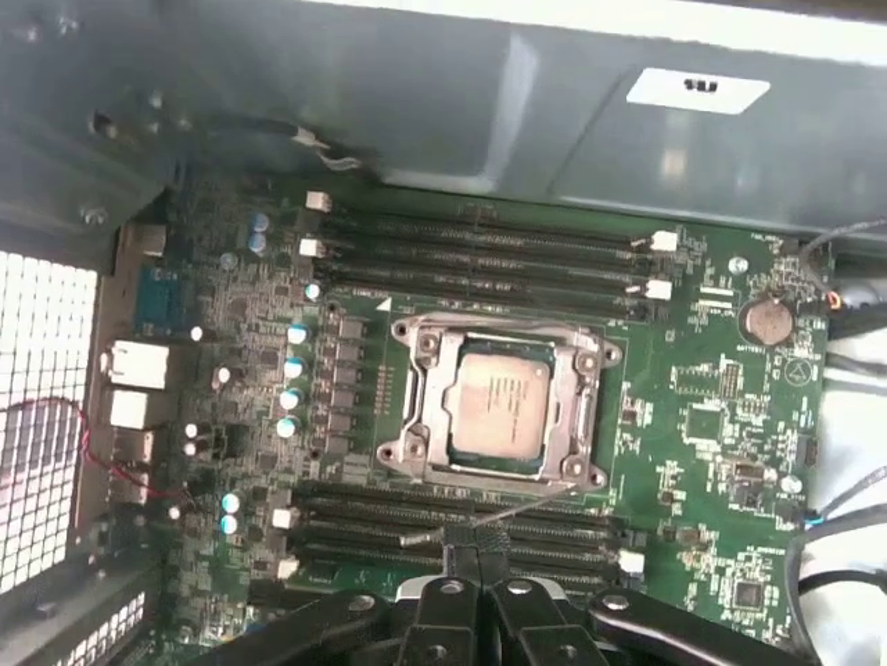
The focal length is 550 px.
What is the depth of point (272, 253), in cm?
25.1
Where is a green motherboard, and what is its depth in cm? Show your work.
Position in the image: (707, 318)
Edges: (181, 419), (819, 397)
Size in pixels = √((819 − 181)² + (419 − 397)²) = 638 px
Physical size ≈ 29.3 cm
Depth = focal length × physical size / size in pixels = 550 × 29.3 / 638 = 25.3 cm
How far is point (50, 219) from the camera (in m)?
0.172
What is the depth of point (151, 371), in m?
0.222
